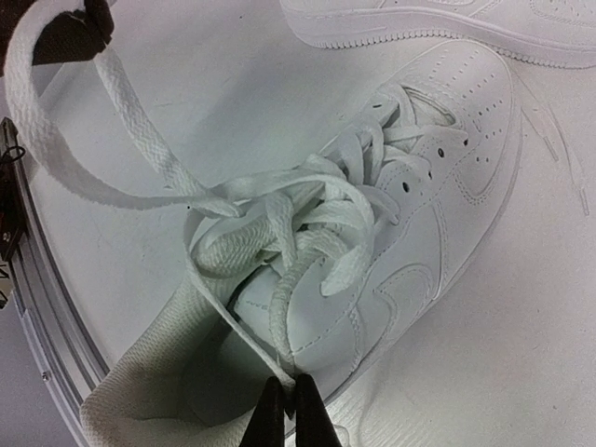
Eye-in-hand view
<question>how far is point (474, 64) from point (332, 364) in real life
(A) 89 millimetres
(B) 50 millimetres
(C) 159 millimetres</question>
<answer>C</answer>
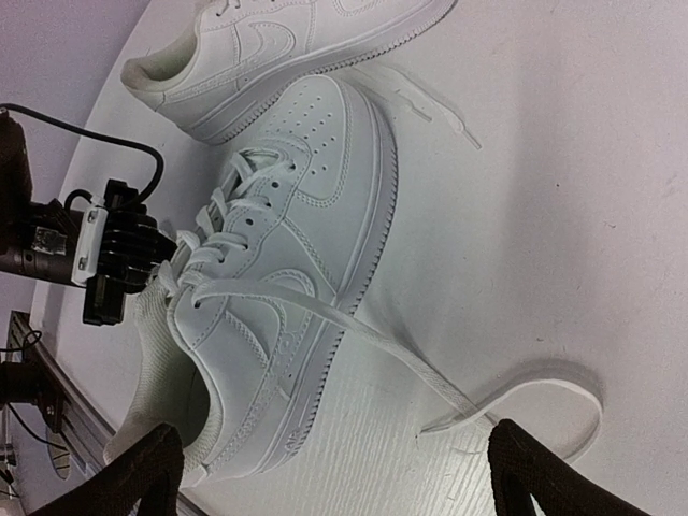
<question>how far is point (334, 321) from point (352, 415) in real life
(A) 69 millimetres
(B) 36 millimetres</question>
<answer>A</answer>
